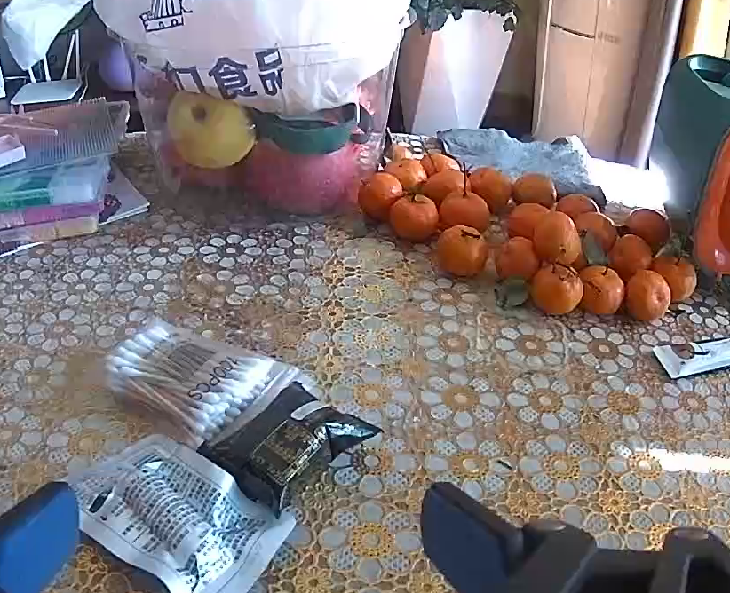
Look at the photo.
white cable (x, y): White cable not found
closer one (the black packet, the surface at (655, 159)): The black packet
